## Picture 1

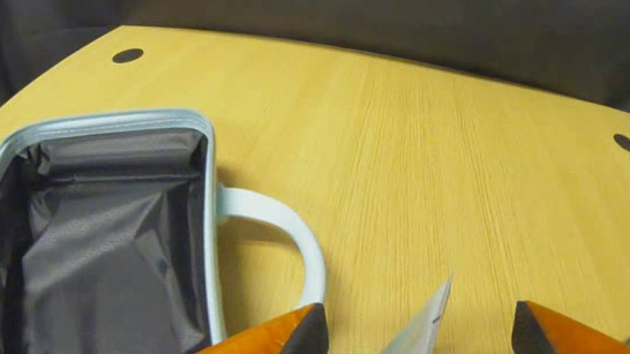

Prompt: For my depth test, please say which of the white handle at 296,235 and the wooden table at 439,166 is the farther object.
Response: wooden table

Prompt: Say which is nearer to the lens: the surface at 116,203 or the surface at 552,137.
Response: surface at 116,203

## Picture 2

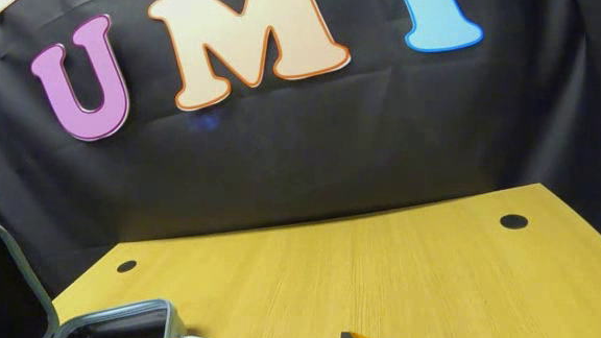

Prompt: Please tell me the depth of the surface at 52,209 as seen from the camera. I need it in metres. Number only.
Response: 0.828

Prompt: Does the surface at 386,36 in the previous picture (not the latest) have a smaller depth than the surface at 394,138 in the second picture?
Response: yes

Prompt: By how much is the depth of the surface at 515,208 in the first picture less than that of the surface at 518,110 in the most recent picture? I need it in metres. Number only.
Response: 0.347

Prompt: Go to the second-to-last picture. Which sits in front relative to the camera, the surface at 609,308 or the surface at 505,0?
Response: surface at 609,308

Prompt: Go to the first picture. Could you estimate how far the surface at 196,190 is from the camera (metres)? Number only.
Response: 0.297

